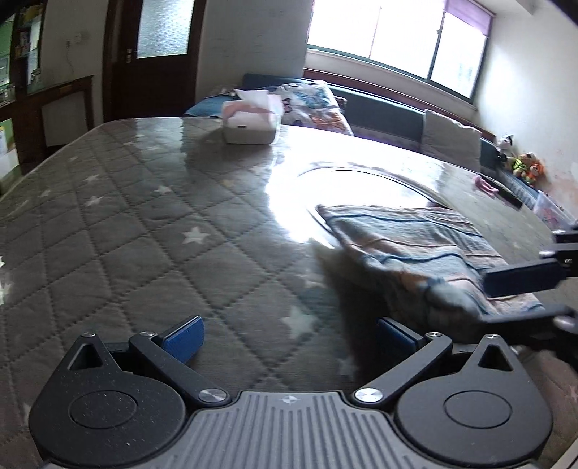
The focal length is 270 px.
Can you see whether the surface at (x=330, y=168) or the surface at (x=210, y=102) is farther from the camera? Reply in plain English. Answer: As for the surface at (x=330, y=168) and the surface at (x=210, y=102), the farther away is the surface at (x=210, y=102).
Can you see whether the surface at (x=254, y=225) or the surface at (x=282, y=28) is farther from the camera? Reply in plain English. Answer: As for the surface at (x=254, y=225) and the surface at (x=282, y=28), the farther away is the surface at (x=282, y=28).
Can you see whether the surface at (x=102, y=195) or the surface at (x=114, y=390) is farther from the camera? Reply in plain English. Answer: As for the surface at (x=102, y=195) and the surface at (x=114, y=390), the farther away is the surface at (x=102, y=195).
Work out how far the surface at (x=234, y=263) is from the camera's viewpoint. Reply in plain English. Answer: From the lens, the surface at (x=234, y=263) is about 20.9 cm away.
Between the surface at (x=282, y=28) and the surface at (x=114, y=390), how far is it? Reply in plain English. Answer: The Euclidean distance from the surface at (x=114, y=390) to the surface at (x=282, y=28) measures 212.5 cm.
